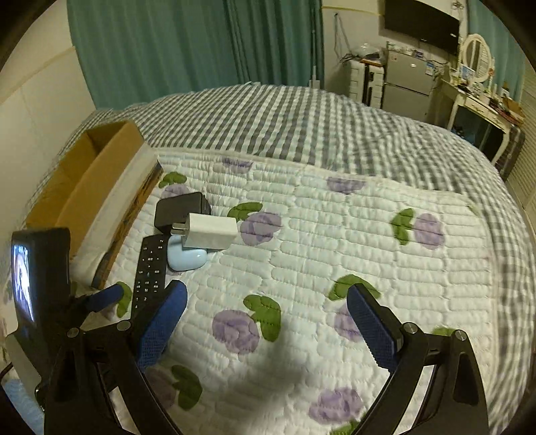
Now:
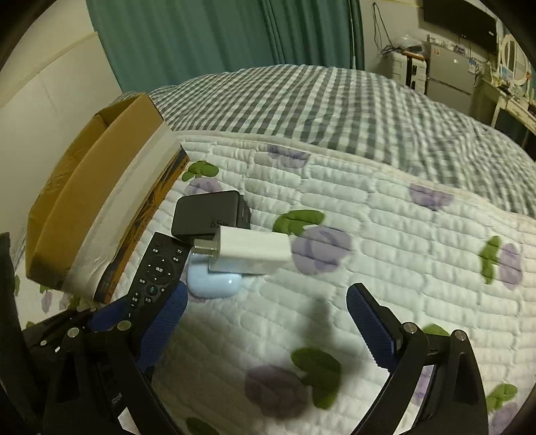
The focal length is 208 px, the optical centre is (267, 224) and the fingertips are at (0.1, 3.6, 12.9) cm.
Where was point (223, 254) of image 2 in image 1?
[192, 230]
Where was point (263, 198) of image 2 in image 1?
[219, 197]
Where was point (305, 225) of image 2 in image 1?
[249, 212]
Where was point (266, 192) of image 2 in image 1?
[222, 192]
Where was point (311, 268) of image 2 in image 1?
[254, 240]
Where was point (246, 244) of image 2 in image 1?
[208, 224]
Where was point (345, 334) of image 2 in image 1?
[280, 283]
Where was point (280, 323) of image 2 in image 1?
[234, 280]
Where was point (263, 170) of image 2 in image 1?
[219, 176]
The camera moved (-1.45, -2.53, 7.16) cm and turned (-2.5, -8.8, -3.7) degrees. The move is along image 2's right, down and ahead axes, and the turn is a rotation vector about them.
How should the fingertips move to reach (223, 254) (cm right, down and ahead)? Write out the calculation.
In image 1: (192, 230)
Lens distortion: small
With the camera's turn undone = (192, 230) rotated by (2.5, 8.8, 3.7) degrees = (227, 217)
Disparity in y = 217 − 254 = -37 px
Pixels from centre = 217 − 224 = -7 px
Depth = (focal length × move down − pixels from centre × move ahead) ÷ disparity = (208 × (-2.53) − (-7) × 7.16) ÷ (-37) = (-526.24 − (-50.12)) ÷ (-37) = -476.12 ÷ (-37) = 12.9 cm
Right of the camera = (x − centre x) × depth ÷ focal length = (223 − 267) × 12.9 ÷ 208 = -2.7 cm
Down from the camera = (y − centre y) × depth ÷ focal length = (254 − 224) × 12.9 ÷ 208 = 1.9 cm
From the fingertips = (right, down, depth) − fingertips = (-2.7, 1.9, 12.9) − (0.1, 3.6, 12.9) = (-2.8, -1.7, 0.0) cm
If I closed now, would that point be between the fingertips? maybe
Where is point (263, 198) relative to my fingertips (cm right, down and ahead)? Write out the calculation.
In image 1: (219, 197)
Lens distortion: too large to triangulate
Depth ≈ 19.6 cm
Right of the camera = (x − centre x) × depth ÷ focal length = (263 − 267) × 19.6 ÷ 208 = -0.4 cm
Down from the camera = (y − centre y) × depth ÷ focal length = (198 − 224) × 19.6 ÷ 208 = -2.5 cm
From the fingertips = (right, down, depth) − fingertips = (-0.4, -2.5, 19.6) − (0.1, 3.6, 12.9) = (-0.5, -6.1, 6.7) cm
If I closed now, would that point be between the fingertips? no
